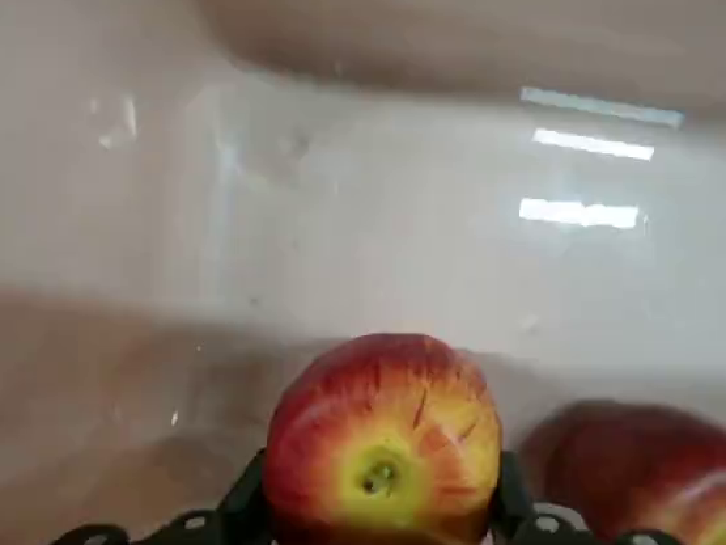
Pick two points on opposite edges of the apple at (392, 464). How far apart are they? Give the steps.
Actual size ≈ 5.7 cm
Edges: (264, 464), (499, 464)
Size in the image = 499 − 264 = 235 px
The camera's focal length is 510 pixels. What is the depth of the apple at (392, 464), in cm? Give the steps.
Distance from the camera = focal length × actual size ÷ size in the image = 510 × 5.7 ÷ 235 = 12.4 cm
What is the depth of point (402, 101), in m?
0.198
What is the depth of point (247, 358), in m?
0.203
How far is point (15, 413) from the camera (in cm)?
20.1
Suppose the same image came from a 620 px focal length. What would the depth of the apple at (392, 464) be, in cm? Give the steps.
Distance from the camera = focal length × actual size ÷ size in the image = 620 × 5.7 ÷ 235 = 15.0 cm
